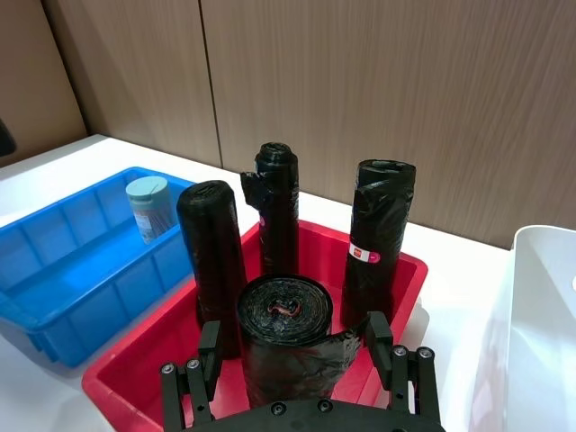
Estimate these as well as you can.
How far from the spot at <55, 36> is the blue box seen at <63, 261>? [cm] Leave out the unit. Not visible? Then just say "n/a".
54.5
